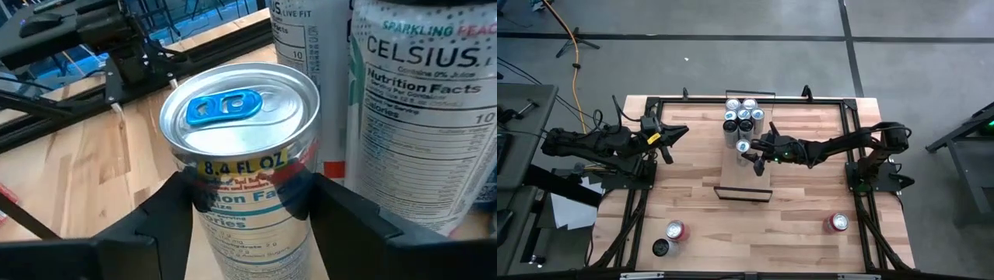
Is the target, the tall cans @ x=429, y=93, left or right of where the fingers are?
A) right B) left
A
